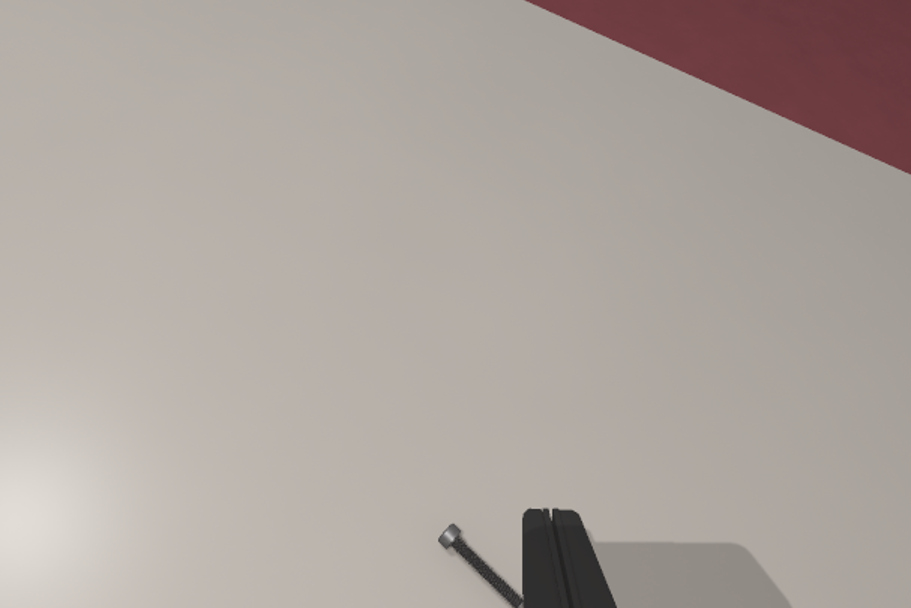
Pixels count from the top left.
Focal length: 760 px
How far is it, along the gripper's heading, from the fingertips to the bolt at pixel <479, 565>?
Approximately 2.4 cm.
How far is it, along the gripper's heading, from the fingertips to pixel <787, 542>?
Approximately 4.5 cm.
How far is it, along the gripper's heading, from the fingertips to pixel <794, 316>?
Approximately 11.0 cm.
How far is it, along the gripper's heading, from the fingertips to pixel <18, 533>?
Approximately 1.9 cm.
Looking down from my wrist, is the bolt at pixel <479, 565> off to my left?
yep
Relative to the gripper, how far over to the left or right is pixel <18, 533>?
12.9 cm left, more or less.
